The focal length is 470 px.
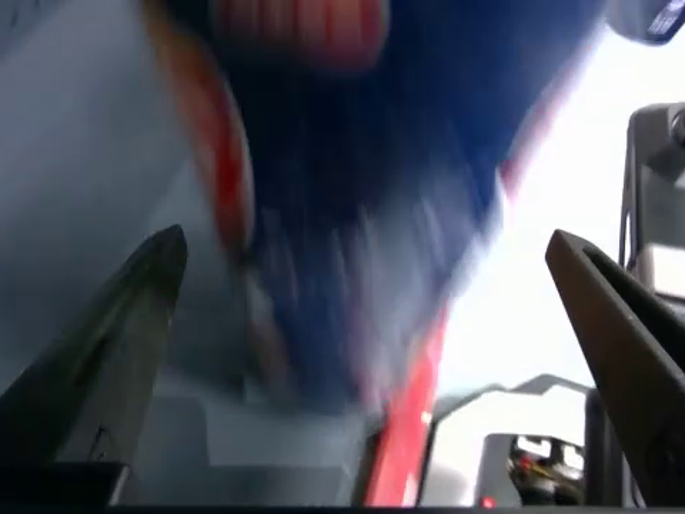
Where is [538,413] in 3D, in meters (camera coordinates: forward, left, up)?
(0.940, -0.392, -0.313)

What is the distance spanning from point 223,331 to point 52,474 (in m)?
0.16

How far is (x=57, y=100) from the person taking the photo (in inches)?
11.63

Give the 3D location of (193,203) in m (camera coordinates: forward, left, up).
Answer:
(0.255, 0.082, 0.029)

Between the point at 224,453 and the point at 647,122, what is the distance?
556 millimetres

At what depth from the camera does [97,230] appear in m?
0.24

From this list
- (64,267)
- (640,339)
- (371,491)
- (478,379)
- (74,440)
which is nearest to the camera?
(74,440)

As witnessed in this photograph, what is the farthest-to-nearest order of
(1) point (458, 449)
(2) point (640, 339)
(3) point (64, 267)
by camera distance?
1. (1) point (458, 449)
2. (3) point (64, 267)
3. (2) point (640, 339)

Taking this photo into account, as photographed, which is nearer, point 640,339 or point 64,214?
point 640,339

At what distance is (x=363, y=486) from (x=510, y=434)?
0.83 meters

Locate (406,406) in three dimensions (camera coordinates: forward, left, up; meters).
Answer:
(0.210, -0.028, -0.067)

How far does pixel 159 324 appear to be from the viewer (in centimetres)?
10.9

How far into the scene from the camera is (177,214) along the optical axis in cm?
25.1

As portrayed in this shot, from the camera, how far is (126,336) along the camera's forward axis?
0.298 ft

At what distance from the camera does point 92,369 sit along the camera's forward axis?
0.261 feet

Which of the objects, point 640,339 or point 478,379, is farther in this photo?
point 478,379

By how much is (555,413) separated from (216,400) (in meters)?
0.92

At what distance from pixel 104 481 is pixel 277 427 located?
0.466ft

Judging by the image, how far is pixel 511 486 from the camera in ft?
2.83

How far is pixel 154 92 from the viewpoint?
303 millimetres

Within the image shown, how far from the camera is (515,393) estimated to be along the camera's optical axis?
3.150ft

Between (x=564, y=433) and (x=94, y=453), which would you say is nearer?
(x=94, y=453)

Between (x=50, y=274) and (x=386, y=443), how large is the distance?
0.591ft
